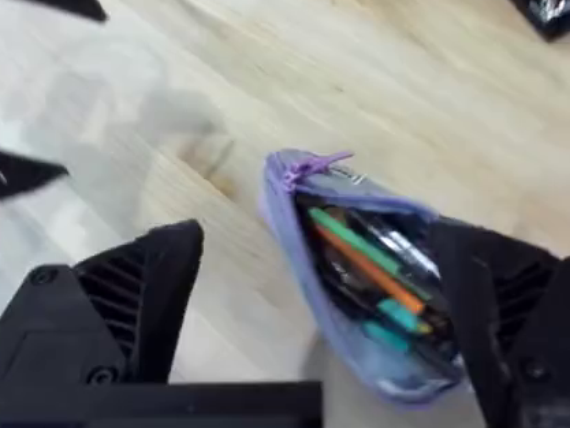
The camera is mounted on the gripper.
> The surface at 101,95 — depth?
53.5 cm
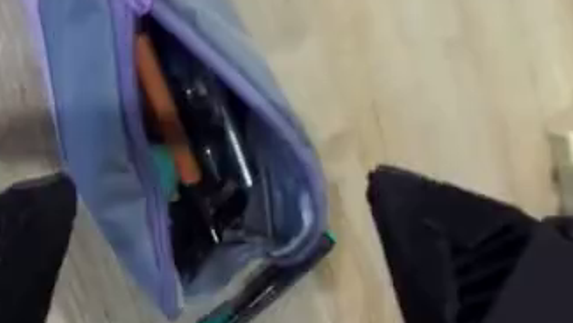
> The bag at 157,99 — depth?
29.2 cm
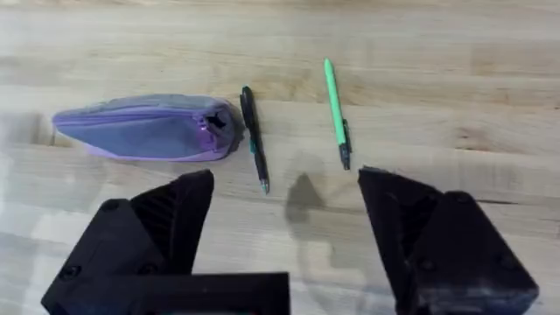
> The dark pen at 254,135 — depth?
42.2 cm
